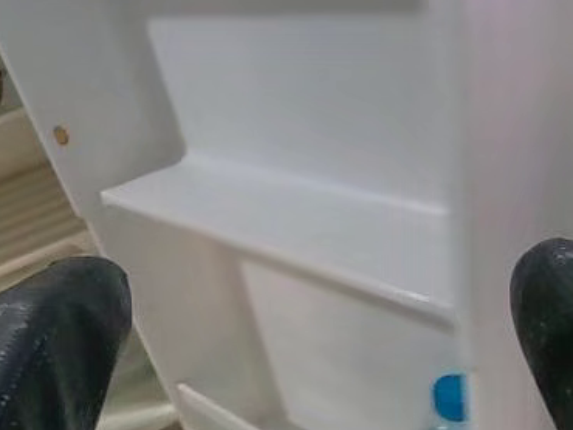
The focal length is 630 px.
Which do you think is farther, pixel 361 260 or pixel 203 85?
pixel 203 85

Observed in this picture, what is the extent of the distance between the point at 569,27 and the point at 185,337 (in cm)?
45.4

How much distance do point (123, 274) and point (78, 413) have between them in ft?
0.093

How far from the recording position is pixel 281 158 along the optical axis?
418 millimetres

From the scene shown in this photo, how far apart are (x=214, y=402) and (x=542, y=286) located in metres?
0.575

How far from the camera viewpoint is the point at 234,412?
64.7cm

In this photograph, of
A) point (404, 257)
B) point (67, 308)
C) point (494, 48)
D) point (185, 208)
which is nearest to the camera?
point (67, 308)

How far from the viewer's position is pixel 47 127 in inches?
18.57

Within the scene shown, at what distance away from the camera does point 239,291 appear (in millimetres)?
574

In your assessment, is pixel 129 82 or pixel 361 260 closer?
pixel 361 260

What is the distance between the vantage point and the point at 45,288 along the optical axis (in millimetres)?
80

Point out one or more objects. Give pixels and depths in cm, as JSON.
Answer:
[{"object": "blue cap", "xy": [449, 398], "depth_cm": 38.4}]

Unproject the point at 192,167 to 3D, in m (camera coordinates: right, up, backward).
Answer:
(-0.071, 0.035, -0.477)

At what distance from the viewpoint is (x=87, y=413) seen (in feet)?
0.273

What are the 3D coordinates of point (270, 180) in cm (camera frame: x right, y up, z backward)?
(-1.1, 2.3, -42.9)

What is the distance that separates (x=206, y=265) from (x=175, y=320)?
0.063 m

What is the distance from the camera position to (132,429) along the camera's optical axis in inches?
31.37

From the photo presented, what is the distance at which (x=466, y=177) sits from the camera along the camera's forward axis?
0.727 feet
